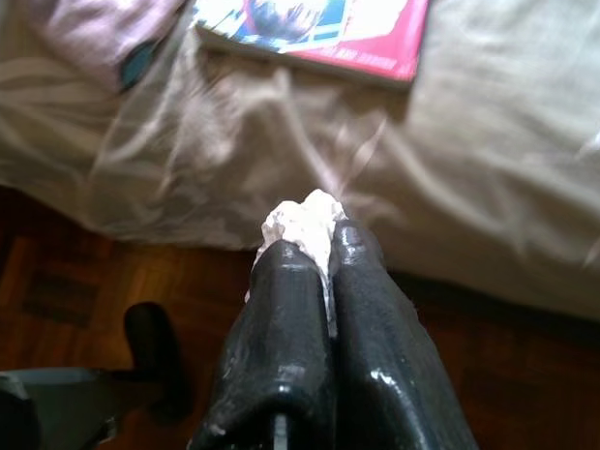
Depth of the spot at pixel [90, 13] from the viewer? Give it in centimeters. 28.5
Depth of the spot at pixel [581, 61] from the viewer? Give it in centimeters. 30.4
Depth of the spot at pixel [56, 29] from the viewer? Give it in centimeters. 27.8
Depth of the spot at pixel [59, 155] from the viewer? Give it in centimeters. 31.4
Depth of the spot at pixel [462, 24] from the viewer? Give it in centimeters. 30.8
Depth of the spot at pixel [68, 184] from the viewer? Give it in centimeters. 32.6
